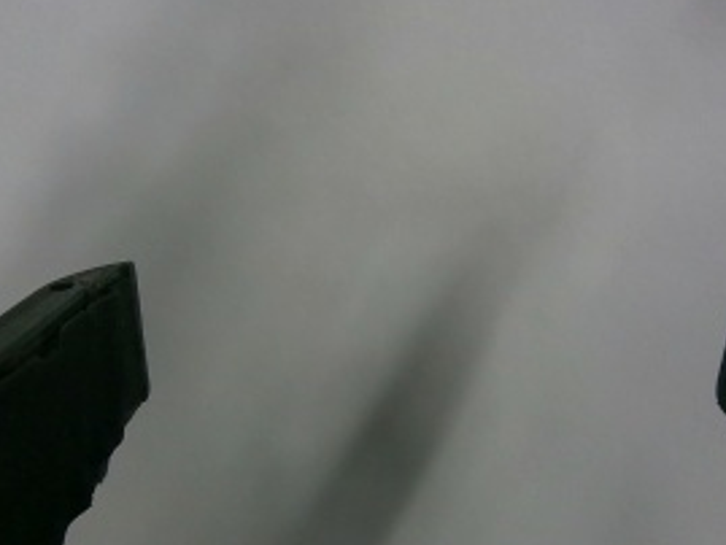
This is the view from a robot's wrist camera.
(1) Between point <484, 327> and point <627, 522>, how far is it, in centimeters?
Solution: About 6.8 centimeters apart.
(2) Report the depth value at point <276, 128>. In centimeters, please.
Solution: It's roughly 16.8 centimeters from the lens.
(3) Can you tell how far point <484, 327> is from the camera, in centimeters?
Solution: It's 16.6 centimeters away.
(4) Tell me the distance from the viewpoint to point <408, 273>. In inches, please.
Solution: Around 6.6 inches.
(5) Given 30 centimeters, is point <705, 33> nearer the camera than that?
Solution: Yes
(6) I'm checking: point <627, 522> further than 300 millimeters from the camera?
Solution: No
